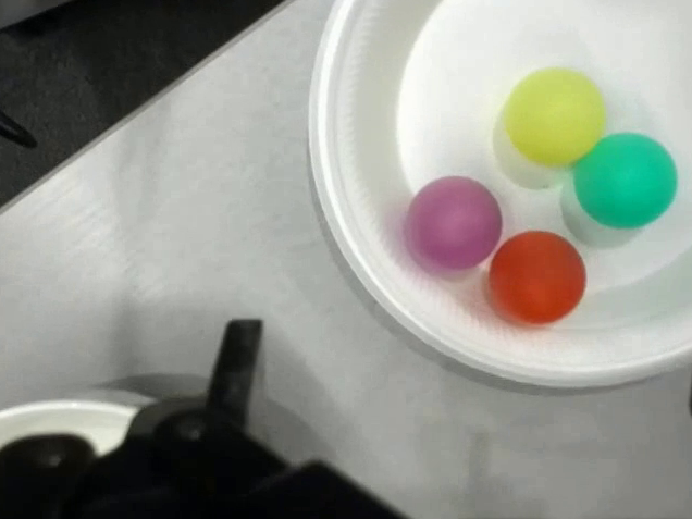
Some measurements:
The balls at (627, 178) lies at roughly 0.319 m from the camera.
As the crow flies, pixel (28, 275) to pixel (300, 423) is 0.143 m.
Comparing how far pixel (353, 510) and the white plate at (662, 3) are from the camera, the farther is the white plate at (662, 3).
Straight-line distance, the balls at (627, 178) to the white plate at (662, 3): 0.081 m.
